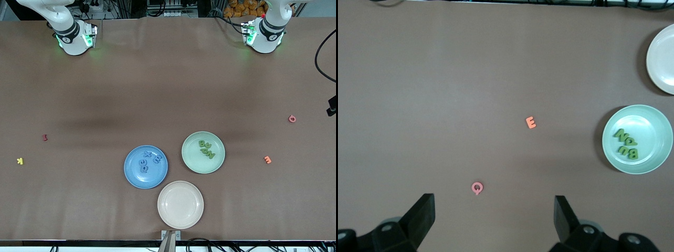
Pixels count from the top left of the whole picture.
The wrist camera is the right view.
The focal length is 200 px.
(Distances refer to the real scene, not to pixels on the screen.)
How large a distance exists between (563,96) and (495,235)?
468 millimetres

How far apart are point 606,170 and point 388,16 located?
788 mm

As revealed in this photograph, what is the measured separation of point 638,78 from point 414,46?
2.172 feet

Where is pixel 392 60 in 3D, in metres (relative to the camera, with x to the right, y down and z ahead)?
(-0.344, -0.201, 0.600)

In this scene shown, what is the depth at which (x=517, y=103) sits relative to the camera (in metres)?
0.599

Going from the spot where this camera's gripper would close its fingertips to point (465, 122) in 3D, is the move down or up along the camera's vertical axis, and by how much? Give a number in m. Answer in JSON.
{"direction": "up", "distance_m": 0.081}

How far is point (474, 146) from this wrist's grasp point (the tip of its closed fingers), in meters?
0.453

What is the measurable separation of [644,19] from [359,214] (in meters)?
1.032

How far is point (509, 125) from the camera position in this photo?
0.603 metres

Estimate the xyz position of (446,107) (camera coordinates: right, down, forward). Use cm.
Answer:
(-18.2, -6.2, 60.4)

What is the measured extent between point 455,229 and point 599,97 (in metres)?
0.588

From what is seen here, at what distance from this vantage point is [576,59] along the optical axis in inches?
23.13

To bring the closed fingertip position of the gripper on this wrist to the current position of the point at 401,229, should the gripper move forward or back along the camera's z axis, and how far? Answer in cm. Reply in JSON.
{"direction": "back", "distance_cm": 6.0}

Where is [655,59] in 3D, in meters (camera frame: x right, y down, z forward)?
(0.420, -0.195, 0.574)

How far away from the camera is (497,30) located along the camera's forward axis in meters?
0.588

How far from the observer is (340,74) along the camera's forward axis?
60.5cm

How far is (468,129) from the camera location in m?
0.606

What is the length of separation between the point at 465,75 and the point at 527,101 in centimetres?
19.6

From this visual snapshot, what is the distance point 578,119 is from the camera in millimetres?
597

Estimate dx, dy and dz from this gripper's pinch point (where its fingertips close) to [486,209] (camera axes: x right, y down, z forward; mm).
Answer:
(-55, 186, 454)

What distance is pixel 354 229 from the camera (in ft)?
2.067

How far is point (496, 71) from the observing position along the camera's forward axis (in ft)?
1.950
